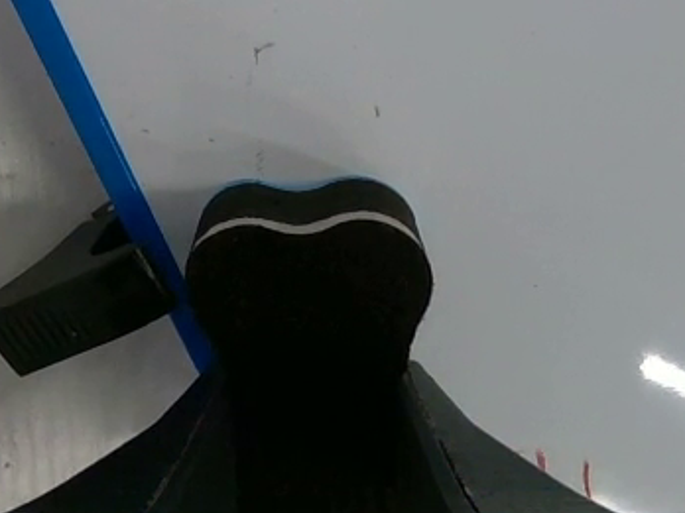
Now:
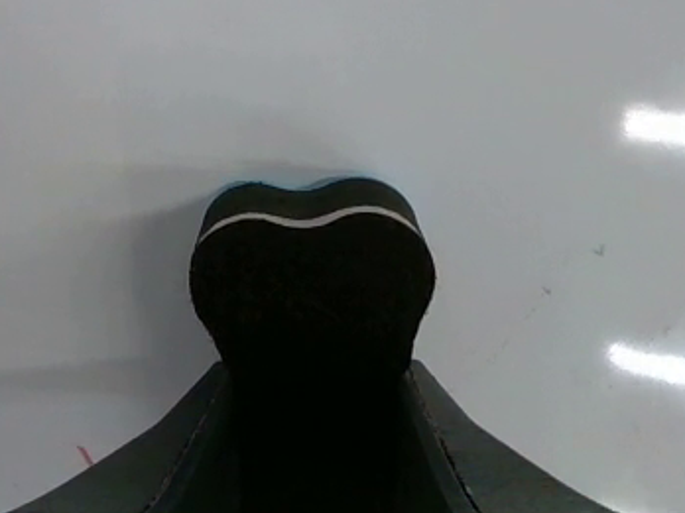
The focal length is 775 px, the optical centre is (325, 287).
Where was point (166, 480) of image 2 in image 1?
on the gripper
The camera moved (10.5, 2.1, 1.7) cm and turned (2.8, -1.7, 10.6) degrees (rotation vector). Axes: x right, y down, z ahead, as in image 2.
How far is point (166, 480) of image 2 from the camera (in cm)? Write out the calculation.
Match in image 1: it moves with the camera, so can't triangulate
Depth by eye ≈ 8.8 cm
